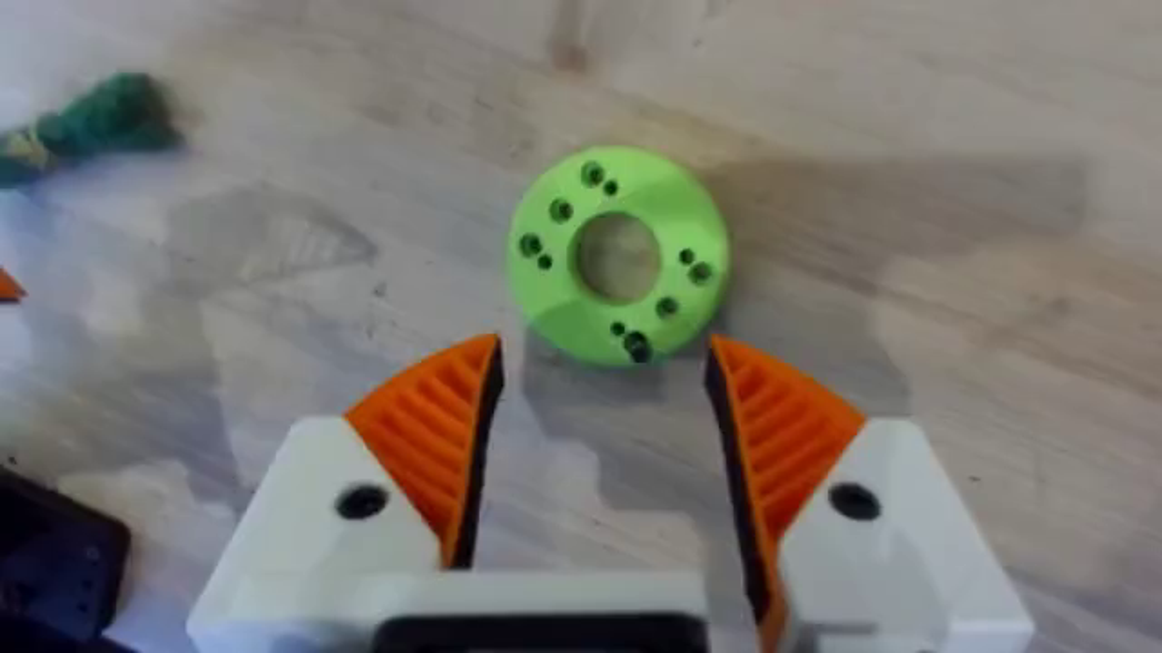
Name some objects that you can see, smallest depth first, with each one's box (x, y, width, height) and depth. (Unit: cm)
green plastic ring: [507, 147, 223, 219]; 27.3 cm
black plastic part: [623, 332, 29, 33]; 27.3 cm
green string bundle: [0, 73, 180, 116]; 29.7 cm
black plastic part: [0, 468, 129, 183]; 33.8 cm

